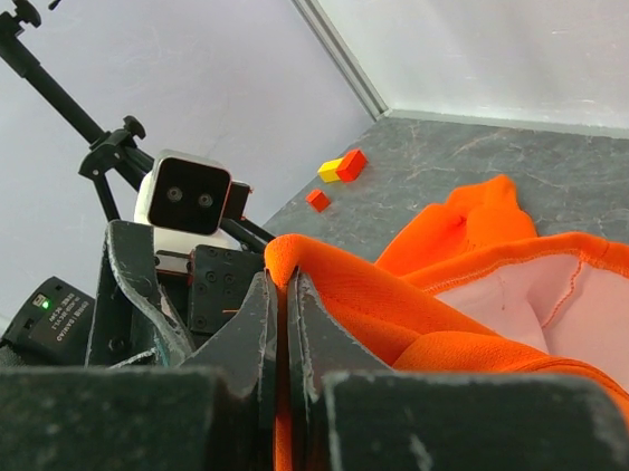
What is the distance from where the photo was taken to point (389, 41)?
29.87 inches

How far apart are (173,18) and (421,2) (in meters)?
0.421

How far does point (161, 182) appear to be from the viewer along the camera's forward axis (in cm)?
26.6

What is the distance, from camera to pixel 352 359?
83 mm

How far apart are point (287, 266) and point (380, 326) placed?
0.151 feet

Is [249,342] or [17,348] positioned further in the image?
[17,348]

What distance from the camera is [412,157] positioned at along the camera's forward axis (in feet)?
2.313

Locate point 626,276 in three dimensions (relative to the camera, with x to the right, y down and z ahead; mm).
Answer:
(222, 29, 354)

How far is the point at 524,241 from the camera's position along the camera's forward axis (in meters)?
0.391

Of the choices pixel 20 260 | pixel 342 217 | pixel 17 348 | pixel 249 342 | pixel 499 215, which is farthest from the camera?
pixel 20 260

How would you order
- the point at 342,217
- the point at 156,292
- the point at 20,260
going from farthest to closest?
the point at 20,260
the point at 342,217
the point at 156,292

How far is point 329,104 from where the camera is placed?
934mm

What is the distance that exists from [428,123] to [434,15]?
174 mm

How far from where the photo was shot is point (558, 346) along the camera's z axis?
0.352m

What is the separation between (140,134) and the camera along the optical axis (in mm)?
451

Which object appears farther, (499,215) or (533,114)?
(533,114)

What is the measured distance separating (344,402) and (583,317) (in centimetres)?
37.7

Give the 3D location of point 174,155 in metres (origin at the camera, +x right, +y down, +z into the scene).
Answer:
(-0.079, -0.045, 0.269)

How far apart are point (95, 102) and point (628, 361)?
80.3 centimetres

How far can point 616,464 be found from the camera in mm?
32

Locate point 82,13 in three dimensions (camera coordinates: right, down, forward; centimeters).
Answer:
(-37.5, -35.8, 75.0)

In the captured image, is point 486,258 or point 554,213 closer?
point 486,258

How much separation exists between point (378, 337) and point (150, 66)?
2.557ft
